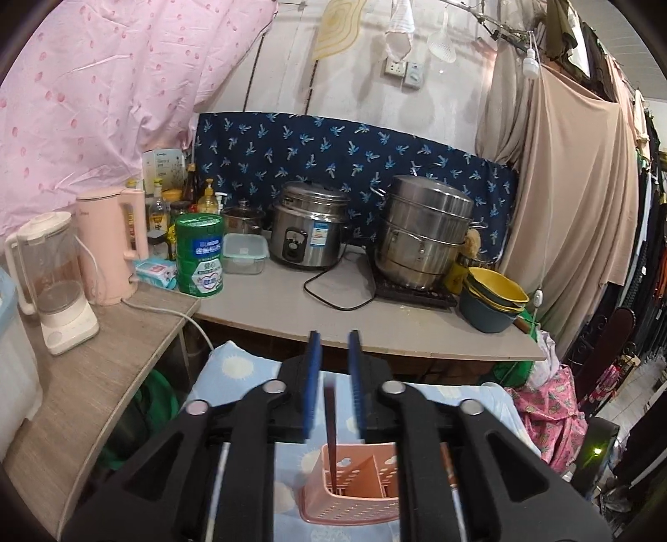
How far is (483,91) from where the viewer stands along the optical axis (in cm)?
86.7

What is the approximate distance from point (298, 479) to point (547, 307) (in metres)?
1.375

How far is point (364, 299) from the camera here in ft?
2.411

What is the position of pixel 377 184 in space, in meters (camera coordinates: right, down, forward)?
(0.172, -0.341, 0.973)

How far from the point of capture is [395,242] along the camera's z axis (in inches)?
28.56

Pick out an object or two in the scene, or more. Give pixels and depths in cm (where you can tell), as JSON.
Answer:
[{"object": "dark red chopstick", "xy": [331, 421]}, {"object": "steel steamer pot", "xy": [420, 233], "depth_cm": 68.2}, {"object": "blender", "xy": [55, 282]}, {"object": "kettle", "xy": [111, 246]}, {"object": "green tin", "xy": [200, 254], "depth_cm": 52.5}, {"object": "caddy", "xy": [354, 478], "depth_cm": 23.0}]

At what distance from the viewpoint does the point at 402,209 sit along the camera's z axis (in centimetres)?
69.6

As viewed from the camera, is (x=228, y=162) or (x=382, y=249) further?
(x=228, y=162)

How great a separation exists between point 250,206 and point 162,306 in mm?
601

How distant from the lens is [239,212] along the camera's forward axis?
91.0 centimetres

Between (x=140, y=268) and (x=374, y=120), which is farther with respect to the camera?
(x=374, y=120)

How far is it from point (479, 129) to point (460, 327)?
93.5cm

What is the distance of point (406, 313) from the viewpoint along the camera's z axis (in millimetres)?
714

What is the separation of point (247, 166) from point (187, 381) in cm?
83.7

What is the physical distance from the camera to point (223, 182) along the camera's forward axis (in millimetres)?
1003

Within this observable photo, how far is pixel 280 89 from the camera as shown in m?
0.901

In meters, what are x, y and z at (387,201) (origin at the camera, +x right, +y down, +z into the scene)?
(0.161, -0.209, 0.753)

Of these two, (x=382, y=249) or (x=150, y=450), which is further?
(x=382, y=249)
